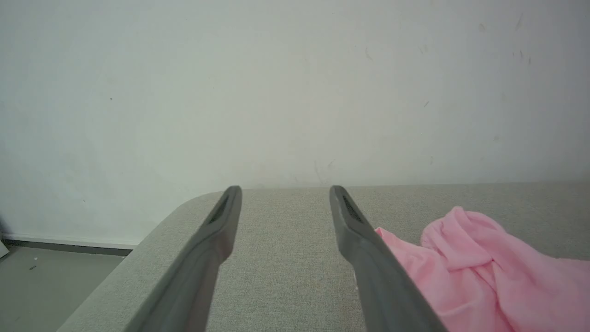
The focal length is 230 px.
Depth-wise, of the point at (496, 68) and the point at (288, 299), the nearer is the point at (288, 299).
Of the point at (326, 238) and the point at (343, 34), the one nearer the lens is the point at (326, 238).
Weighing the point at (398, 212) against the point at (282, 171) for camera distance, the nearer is the point at (398, 212).
